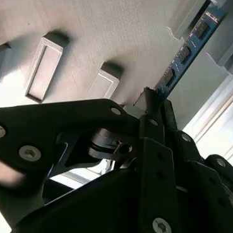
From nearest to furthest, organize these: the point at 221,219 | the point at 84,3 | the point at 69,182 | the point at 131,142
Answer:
the point at 221,219 < the point at 131,142 < the point at 84,3 < the point at 69,182

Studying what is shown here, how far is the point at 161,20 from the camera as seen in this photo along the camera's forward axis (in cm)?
18.1

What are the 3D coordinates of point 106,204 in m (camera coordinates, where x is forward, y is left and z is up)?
(0.074, 0.003, -0.026)

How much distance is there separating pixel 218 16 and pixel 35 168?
0.122 m

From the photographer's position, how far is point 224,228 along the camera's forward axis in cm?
7.1

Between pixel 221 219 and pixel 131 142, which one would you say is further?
pixel 131 142

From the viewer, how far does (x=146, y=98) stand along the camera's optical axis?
15.2cm

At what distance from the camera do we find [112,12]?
18.2cm

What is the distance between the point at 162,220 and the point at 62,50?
15.4cm

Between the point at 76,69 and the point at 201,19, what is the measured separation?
106 millimetres

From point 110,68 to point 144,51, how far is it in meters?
0.030

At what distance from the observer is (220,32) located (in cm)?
17.4

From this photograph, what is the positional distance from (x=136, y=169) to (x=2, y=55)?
16.3 centimetres

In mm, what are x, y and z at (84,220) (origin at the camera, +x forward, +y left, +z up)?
(66, 8, -28)

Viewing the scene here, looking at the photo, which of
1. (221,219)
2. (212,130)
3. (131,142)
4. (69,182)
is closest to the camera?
(221,219)

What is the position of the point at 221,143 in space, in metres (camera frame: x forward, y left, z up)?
(0.233, -0.102, -0.026)

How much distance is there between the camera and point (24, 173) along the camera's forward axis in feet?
0.237

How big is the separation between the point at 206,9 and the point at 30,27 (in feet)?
0.421

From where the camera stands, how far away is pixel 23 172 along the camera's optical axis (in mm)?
72

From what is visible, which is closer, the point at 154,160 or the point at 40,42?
the point at 154,160

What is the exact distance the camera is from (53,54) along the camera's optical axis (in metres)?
0.193

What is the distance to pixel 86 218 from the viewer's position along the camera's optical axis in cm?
6.7

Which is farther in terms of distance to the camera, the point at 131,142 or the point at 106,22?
the point at 106,22
